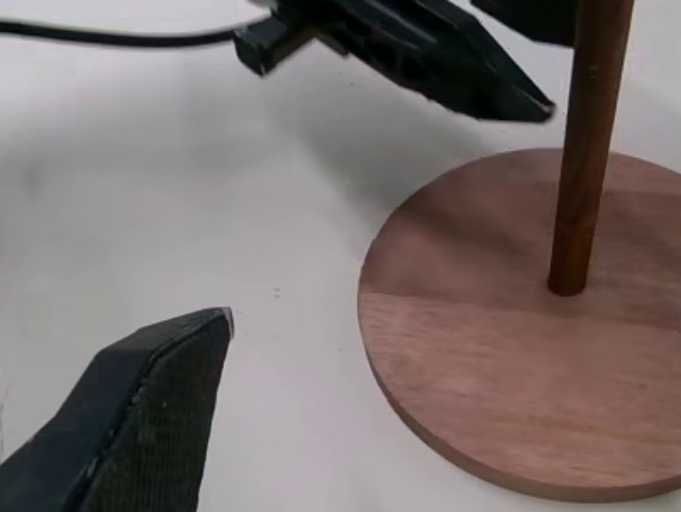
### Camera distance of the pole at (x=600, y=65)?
14.8 cm or so.

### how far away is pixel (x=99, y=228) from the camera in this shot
28.7 cm from the camera.

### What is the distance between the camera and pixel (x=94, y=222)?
Close to 28.9 cm.

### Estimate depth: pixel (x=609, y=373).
18.6 cm from the camera.

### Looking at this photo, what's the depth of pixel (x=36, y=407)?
Depth: 22.9 cm.

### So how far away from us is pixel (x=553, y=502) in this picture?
Its depth is about 17.5 cm.

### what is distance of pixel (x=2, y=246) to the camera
Pixel (x=2, y=246) sits about 29.1 cm away.

